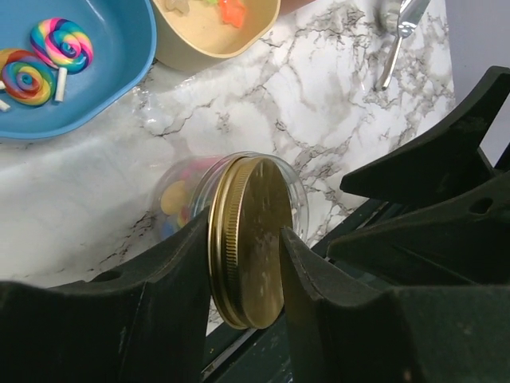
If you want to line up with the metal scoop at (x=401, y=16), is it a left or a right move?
right

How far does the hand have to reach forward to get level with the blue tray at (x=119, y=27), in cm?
9.9 cm

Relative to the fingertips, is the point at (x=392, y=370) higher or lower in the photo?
lower

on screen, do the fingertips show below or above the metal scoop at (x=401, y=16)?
below

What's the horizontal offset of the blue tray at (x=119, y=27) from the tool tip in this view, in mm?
69 mm to the left

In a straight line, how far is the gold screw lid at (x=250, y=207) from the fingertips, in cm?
1.5 cm

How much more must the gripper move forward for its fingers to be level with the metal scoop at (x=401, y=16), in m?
0.312 m

